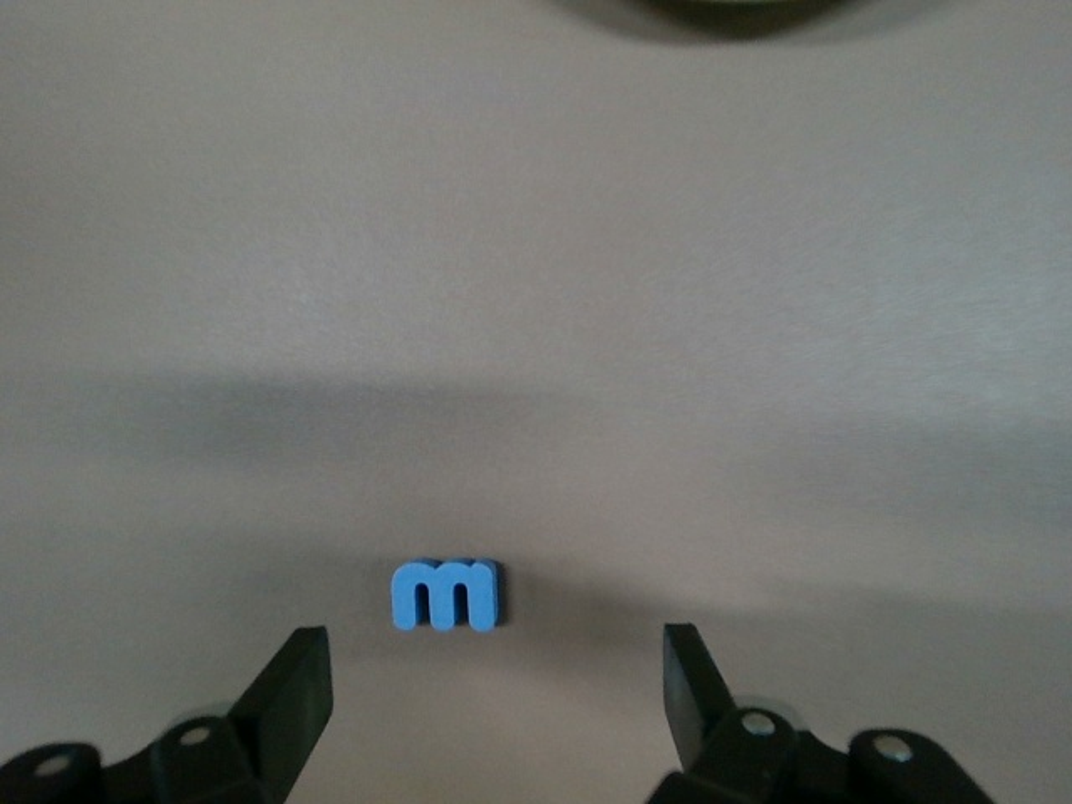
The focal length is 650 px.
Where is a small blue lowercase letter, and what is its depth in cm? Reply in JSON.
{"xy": [446, 597], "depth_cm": 22.3}
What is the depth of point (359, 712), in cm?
23.7
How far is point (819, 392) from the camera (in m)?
0.212
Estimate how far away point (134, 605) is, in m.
0.246
